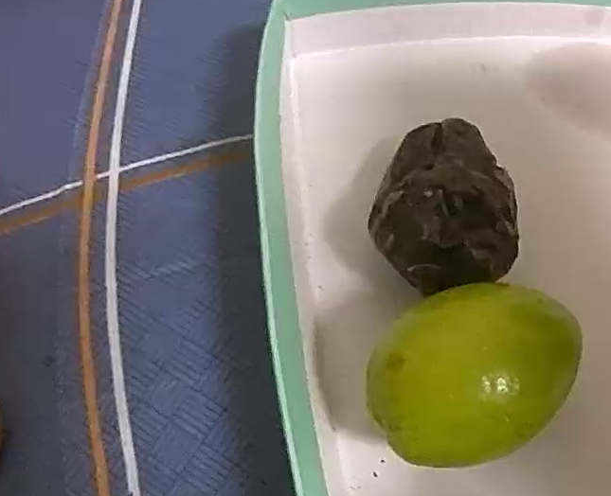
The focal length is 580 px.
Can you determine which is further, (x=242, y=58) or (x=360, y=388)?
(x=242, y=58)

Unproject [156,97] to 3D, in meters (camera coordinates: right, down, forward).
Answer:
(-0.056, -0.057, 0.205)

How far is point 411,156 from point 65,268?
11.0 cm

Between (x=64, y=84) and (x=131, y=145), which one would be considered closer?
(x=131, y=145)

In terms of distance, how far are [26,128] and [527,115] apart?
0.604 feet

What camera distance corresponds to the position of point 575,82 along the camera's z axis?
7.32 inches

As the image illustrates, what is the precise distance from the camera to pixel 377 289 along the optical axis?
0.15 metres

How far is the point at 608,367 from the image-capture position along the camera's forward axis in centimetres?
13.5

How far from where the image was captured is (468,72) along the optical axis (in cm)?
19.1

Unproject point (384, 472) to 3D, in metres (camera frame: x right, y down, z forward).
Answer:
(0.018, 0.054, 0.131)

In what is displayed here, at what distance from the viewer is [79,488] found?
0.14 m

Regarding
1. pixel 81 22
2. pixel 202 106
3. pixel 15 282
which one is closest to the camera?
pixel 15 282

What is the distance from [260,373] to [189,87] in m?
0.11

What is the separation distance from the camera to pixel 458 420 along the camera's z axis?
104mm

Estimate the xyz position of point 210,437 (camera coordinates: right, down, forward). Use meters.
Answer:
(-0.026, 0.047, 0.143)

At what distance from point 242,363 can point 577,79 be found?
0.15 m

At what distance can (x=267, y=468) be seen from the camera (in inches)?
5.41

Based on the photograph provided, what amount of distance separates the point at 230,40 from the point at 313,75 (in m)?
0.04

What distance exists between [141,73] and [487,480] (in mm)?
187

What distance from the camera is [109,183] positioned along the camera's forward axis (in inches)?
7.46

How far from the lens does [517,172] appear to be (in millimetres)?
169

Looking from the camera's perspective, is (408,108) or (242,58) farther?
(242,58)

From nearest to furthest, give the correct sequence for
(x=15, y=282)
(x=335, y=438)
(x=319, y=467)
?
(x=319, y=467) < (x=335, y=438) < (x=15, y=282)
